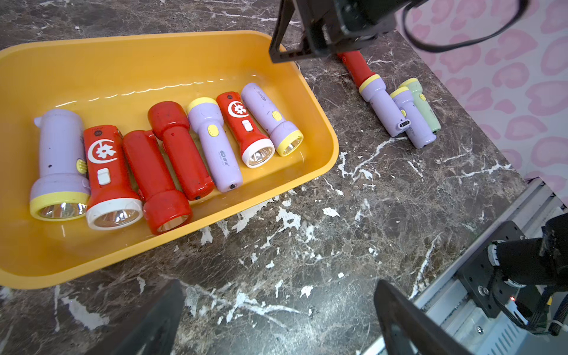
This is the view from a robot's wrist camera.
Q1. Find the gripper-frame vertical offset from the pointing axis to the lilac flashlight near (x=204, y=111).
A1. up: 4.0 centimeters

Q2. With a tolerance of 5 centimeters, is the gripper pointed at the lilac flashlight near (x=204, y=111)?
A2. no

